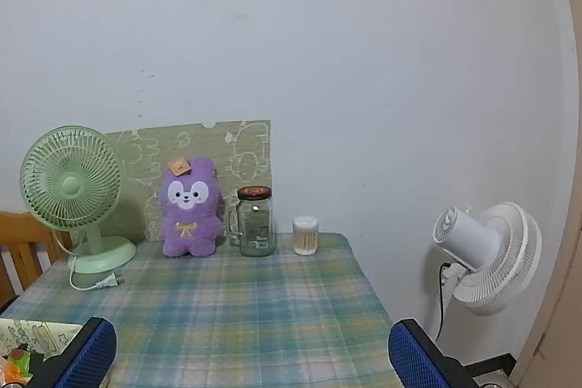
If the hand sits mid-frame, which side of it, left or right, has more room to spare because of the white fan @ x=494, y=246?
left
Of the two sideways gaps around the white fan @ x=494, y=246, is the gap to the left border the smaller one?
no
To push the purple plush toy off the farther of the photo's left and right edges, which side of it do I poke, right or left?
left
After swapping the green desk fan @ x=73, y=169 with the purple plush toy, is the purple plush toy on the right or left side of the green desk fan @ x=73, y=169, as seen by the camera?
left
